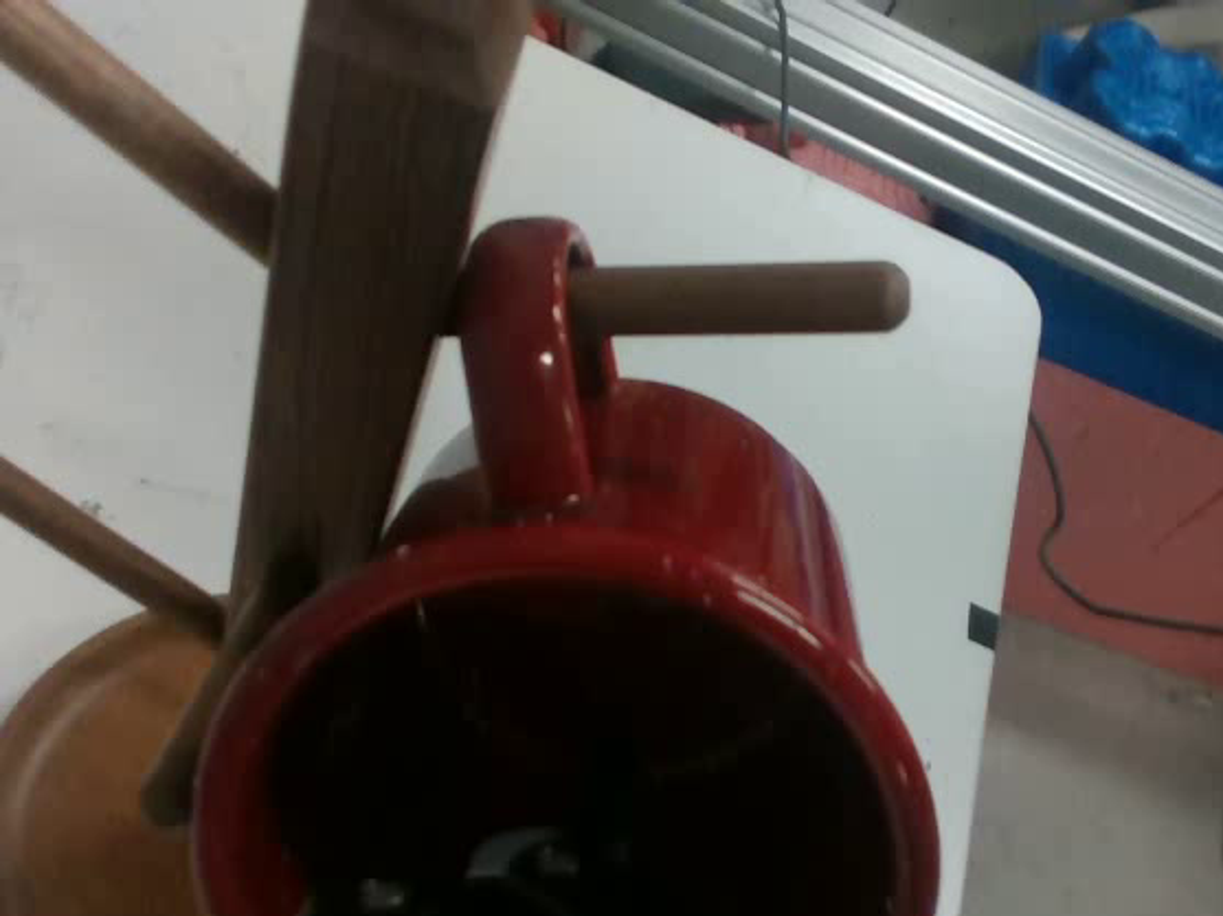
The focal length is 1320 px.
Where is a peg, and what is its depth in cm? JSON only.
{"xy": [747, 297], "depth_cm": 17.5}
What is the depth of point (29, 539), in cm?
42.7
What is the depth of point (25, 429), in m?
0.444
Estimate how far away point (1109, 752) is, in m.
1.278
